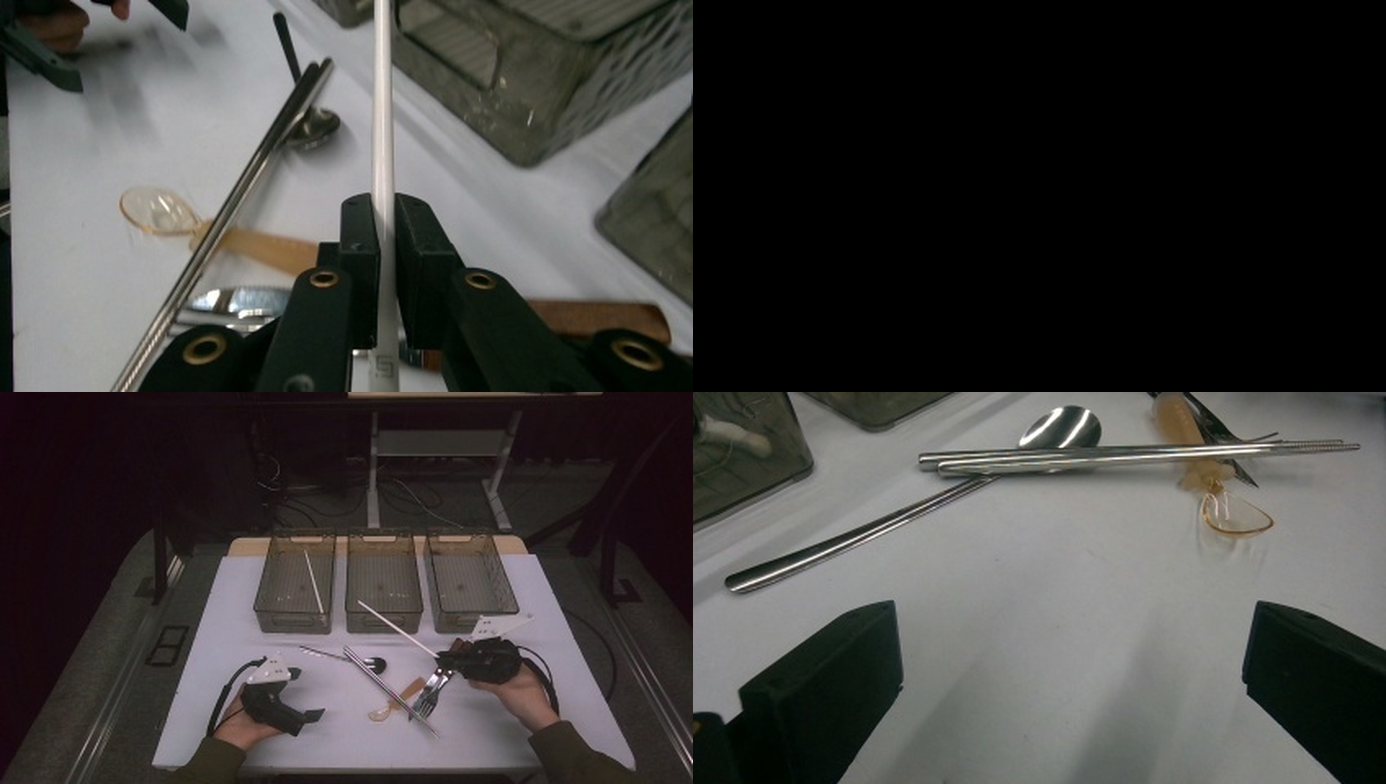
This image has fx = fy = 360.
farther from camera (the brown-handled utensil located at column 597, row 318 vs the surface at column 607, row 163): The surface at column 607, row 163
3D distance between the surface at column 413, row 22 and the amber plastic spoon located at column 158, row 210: 187 mm
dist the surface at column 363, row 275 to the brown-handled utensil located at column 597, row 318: 117 mm
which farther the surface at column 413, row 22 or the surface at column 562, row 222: The surface at column 413, row 22
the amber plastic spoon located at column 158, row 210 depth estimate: 207 mm
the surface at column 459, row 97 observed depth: 207 mm
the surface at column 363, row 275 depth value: 72 mm
